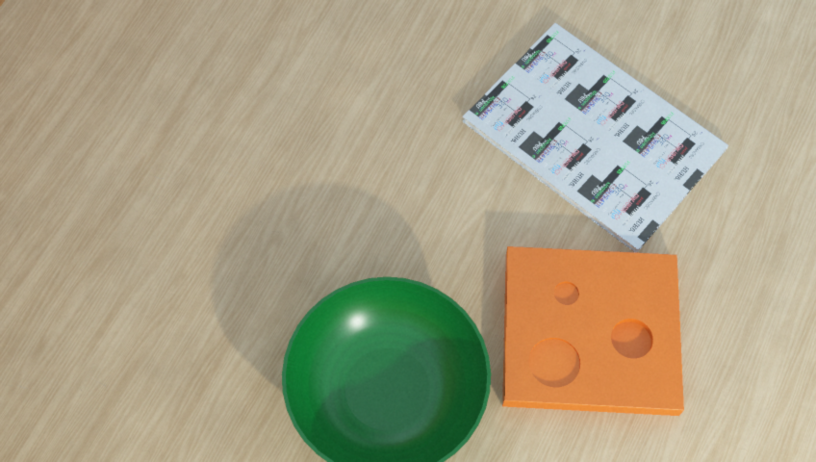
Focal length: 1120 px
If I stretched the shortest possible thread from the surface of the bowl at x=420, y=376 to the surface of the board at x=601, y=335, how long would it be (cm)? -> 2cm
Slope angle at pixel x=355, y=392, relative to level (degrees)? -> 0°
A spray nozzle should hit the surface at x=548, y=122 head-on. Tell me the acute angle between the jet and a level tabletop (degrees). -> 90°
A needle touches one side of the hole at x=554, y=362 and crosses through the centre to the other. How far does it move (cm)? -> 4cm
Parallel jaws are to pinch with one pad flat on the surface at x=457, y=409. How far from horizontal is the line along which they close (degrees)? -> 46°
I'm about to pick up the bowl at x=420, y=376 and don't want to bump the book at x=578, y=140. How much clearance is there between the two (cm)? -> 15cm
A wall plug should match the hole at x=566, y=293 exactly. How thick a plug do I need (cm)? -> 2cm
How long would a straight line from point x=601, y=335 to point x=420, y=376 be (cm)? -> 15cm
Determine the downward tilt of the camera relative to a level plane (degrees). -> 66°
